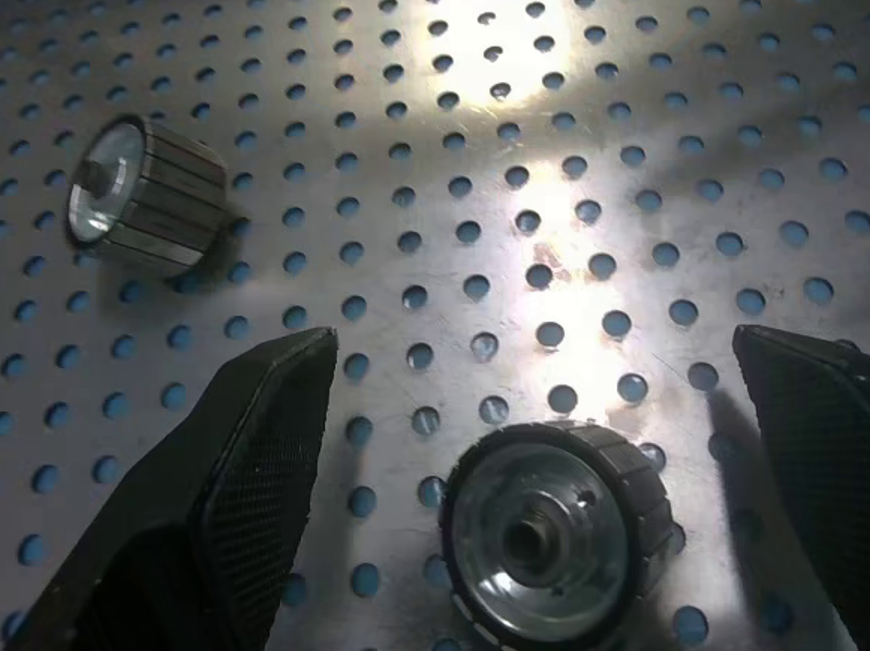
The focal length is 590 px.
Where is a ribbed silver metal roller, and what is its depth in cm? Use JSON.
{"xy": [145, 202], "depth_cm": 13.4}
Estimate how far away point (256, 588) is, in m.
0.069
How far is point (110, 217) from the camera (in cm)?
13.5
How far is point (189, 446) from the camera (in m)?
0.065
